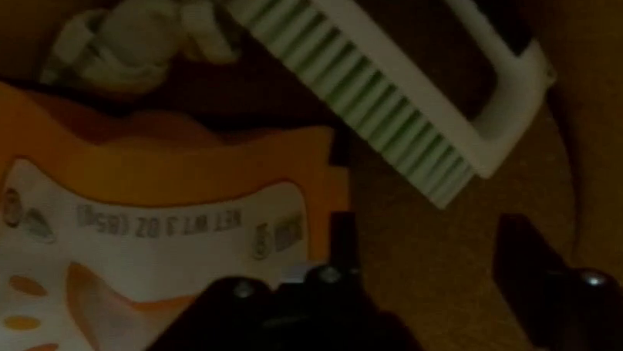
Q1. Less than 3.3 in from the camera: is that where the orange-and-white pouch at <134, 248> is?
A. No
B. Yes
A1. A

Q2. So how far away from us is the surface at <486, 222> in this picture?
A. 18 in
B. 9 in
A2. B

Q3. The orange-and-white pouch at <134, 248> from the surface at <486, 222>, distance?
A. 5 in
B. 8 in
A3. A

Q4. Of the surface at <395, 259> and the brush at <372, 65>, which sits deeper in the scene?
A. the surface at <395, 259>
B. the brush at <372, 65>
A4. A

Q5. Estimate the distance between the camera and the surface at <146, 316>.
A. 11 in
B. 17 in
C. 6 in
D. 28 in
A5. C

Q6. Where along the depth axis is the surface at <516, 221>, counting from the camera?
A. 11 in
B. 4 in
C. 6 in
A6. C

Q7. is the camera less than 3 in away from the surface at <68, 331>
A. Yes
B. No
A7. B

